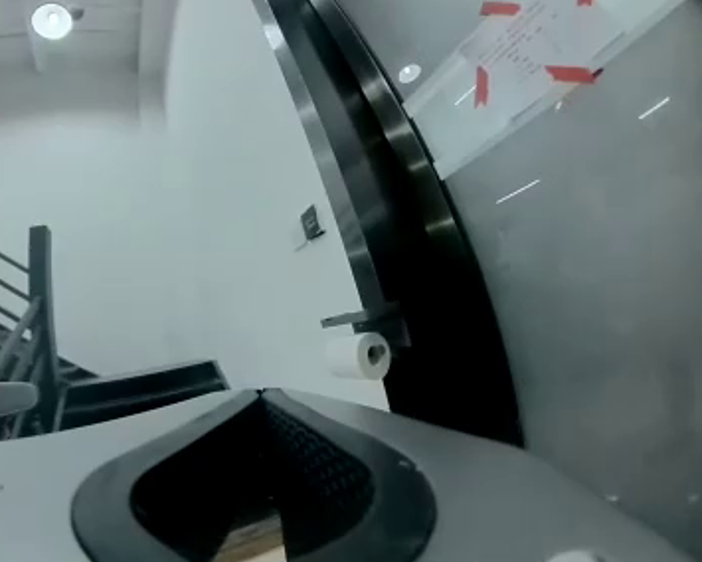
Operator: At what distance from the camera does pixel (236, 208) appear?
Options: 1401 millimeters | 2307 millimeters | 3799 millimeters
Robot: 1401 millimeters
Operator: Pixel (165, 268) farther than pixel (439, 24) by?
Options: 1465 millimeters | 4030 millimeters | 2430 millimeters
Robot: 2430 millimeters
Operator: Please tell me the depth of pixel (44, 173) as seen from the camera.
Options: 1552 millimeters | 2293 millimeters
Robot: 2293 millimeters
